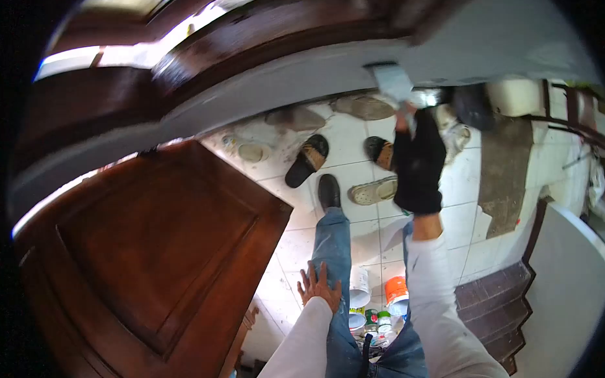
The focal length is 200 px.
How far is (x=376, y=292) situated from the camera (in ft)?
4.055

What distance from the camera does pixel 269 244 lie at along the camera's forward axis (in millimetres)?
621

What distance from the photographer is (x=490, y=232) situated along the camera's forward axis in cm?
81.7

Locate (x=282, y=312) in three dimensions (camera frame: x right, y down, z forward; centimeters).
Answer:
(-18.1, 97.8, 136.9)

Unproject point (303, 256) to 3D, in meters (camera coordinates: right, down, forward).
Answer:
(0.001, 0.391, 1.125)

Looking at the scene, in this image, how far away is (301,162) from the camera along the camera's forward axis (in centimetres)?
85.9

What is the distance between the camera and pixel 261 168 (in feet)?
3.113

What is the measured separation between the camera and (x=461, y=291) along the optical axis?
0.942m

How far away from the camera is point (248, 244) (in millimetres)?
562

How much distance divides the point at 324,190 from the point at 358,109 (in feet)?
1.302

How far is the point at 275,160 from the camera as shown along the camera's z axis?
918 mm

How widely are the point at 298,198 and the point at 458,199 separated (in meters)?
0.834

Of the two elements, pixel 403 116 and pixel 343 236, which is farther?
pixel 343 236

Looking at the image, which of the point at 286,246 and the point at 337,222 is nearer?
the point at 337,222

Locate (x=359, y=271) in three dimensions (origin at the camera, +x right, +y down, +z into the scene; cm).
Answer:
(32.0, 46.4, 102.7)

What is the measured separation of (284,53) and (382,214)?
876 mm

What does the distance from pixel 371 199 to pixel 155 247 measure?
84.1 cm

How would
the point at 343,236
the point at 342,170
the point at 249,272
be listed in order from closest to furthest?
the point at 249,272, the point at 343,236, the point at 342,170

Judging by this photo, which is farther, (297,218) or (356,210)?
(297,218)

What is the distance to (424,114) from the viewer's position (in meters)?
0.702

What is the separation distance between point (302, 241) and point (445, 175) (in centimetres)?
84.0

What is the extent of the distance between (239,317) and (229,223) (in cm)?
30.1

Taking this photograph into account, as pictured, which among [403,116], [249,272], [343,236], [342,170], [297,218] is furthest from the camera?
[297,218]
